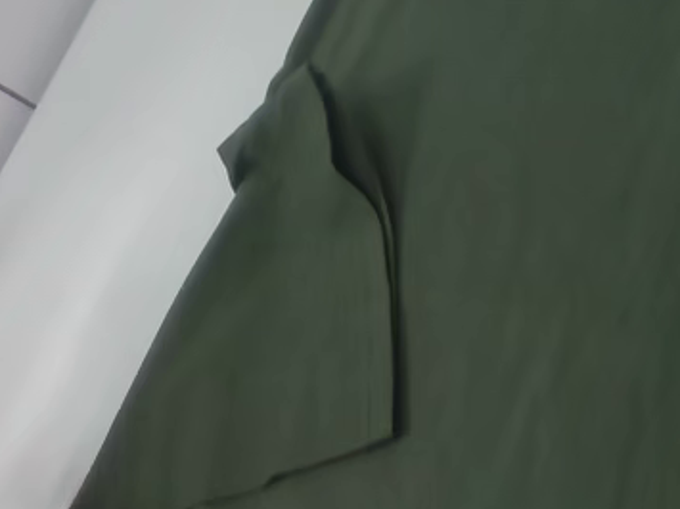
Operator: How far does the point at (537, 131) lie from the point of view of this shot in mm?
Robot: 439
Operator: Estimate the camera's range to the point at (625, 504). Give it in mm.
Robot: 343
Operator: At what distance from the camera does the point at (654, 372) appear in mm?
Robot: 355
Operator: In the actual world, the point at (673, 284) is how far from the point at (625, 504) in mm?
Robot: 70
